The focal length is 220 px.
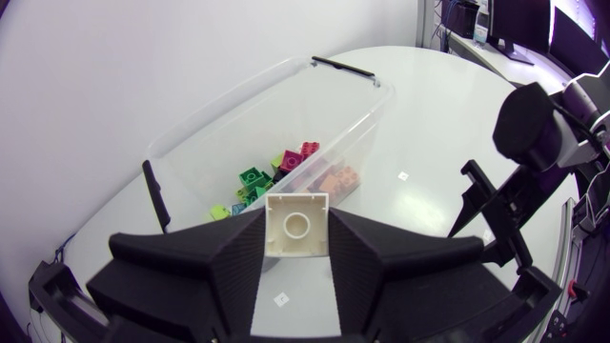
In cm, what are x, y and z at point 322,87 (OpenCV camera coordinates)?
(4.1, -10.5, 32.1)

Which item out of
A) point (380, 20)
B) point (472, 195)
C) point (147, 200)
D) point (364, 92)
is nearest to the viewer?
point (472, 195)

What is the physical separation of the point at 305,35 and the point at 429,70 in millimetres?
433

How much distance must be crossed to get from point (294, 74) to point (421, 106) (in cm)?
34.4

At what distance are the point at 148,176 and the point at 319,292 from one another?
25.5cm

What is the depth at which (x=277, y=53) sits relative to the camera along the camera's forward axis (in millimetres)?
601

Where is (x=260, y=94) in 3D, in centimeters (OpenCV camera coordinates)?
(-5.3, -9.1, 31.4)

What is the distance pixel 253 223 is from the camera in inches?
3.00

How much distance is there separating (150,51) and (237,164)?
1.121 ft

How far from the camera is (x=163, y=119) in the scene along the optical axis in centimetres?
46.9

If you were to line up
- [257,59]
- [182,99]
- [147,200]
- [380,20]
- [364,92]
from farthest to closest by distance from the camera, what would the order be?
[380,20] > [257,59] > [182,99] > [147,200] > [364,92]

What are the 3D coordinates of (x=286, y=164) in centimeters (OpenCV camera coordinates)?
(-1.6, 1.5, 35.2)

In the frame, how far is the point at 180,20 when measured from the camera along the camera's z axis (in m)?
0.371

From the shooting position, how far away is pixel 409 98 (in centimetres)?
49.4

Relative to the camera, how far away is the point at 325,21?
64.3cm

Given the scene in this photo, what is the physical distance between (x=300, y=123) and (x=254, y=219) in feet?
1.052

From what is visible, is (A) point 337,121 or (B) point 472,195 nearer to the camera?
(B) point 472,195

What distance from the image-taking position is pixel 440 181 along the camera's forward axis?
324 mm

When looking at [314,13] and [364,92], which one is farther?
[314,13]

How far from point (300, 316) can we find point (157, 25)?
602mm

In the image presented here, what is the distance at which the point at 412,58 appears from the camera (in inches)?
25.74

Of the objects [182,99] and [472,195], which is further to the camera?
[182,99]

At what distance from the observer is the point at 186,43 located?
41.3 centimetres
